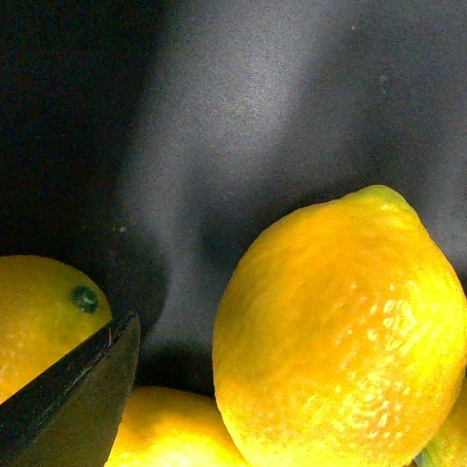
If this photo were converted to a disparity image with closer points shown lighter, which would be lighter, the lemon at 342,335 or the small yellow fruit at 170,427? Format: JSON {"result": "the lemon"}
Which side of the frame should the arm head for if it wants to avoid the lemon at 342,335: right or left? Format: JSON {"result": "left"}
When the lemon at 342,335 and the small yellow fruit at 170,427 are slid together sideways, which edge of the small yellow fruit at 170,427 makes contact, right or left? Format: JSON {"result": "right"}
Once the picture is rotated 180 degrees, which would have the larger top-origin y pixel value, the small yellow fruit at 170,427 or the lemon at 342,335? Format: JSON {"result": "the lemon"}
